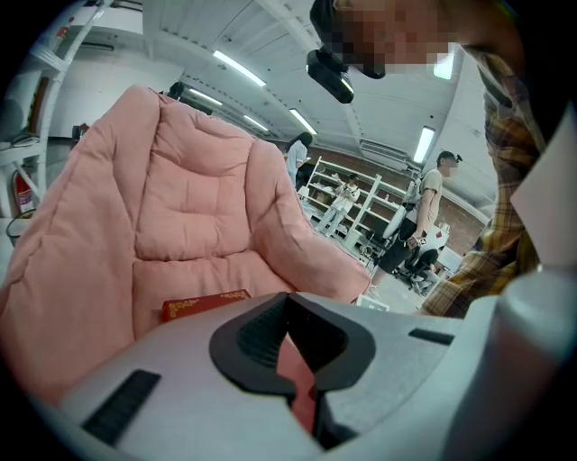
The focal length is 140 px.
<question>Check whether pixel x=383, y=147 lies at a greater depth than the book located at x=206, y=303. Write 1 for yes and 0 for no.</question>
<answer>1</answer>
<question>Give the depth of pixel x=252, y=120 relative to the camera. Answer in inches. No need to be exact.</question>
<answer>174 in</answer>
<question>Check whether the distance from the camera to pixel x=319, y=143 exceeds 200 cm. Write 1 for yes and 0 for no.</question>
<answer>1</answer>
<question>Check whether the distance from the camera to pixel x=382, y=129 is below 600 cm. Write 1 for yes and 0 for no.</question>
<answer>1</answer>
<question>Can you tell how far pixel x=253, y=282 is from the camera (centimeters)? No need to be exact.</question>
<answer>36 cm</answer>
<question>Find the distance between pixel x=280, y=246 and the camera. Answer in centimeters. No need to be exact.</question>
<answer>41 cm</answer>
